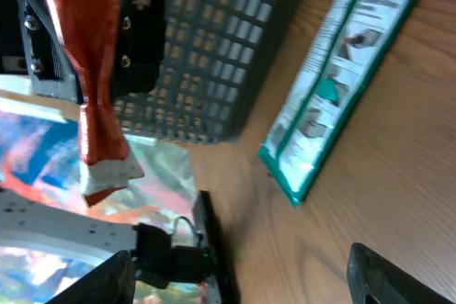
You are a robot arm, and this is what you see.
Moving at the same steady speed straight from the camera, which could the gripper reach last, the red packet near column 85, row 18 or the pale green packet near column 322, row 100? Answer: the pale green packet
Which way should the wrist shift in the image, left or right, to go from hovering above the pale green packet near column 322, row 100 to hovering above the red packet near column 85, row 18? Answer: left
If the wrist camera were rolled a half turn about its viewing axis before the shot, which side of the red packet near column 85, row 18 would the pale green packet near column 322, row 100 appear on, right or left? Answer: left
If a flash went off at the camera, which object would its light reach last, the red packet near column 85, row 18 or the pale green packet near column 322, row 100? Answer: the pale green packet
